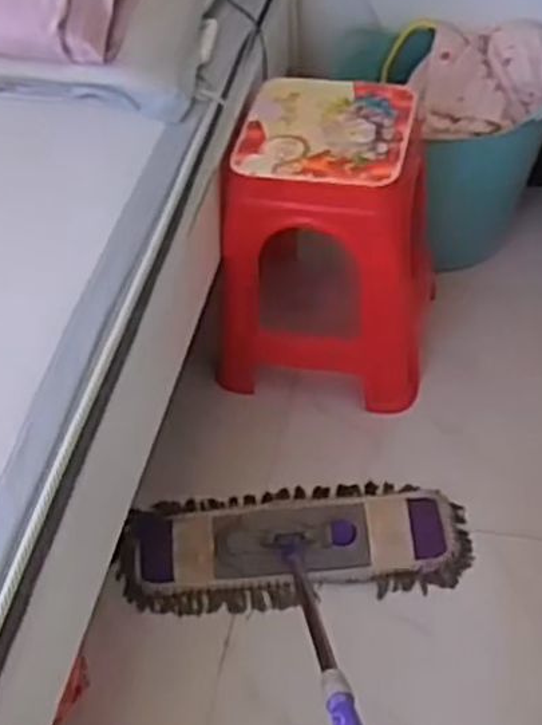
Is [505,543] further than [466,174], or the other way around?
[466,174]

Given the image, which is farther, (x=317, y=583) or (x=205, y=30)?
(x=205, y=30)

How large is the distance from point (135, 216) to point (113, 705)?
0.765 m

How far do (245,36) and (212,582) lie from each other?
97.4 cm

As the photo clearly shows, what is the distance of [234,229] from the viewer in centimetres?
160.9

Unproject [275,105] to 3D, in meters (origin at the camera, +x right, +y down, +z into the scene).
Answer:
(0.007, -0.433, 1.668)

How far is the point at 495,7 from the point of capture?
2032 mm

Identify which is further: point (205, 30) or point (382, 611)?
point (205, 30)

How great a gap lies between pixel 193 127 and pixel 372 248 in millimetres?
350

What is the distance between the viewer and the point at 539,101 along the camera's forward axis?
189.0cm

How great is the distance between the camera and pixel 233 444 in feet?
5.674

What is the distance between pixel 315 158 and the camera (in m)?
1.550

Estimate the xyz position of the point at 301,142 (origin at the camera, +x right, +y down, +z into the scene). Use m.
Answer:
(0.050, -0.352, 1.583)

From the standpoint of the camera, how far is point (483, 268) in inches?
78.75

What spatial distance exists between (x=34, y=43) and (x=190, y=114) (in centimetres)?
28.1

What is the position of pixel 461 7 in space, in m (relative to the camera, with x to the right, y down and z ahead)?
(0.392, -0.719, 2.037)

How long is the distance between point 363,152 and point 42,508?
2.682 feet

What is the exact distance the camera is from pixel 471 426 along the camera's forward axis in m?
1.726

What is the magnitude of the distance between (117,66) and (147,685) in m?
1.005

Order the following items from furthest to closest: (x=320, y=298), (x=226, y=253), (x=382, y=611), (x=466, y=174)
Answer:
1. (x=320, y=298)
2. (x=466, y=174)
3. (x=226, y=253)
4. (x=382, y=611)

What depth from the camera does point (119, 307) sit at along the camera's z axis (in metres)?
1.275

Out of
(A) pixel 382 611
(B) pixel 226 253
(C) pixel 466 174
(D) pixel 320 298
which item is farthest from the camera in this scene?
(D) pixel 320 298

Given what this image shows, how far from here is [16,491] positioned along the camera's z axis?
3.511ft
